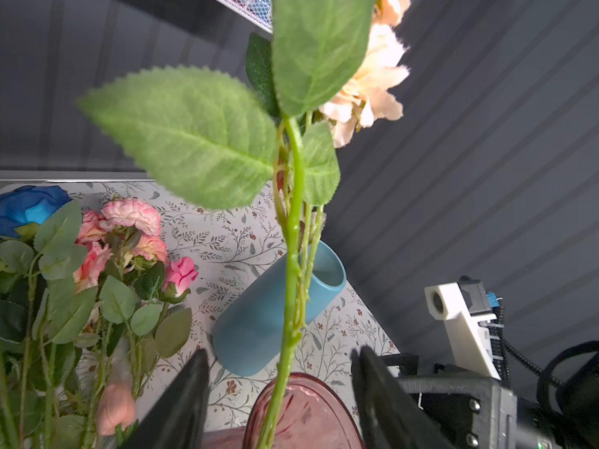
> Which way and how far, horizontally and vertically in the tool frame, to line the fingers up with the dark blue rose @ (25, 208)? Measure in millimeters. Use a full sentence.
Aligning the claw with the dark blue rose @ (25, 208) in the gripper frame takes 240 mm to the left and 27 mm down.
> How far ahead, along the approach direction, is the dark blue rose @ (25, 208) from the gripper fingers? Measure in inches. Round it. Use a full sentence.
Along where the gripper points, the separation between its tips and the dark blue rose @ (25, 208) is 6 in.
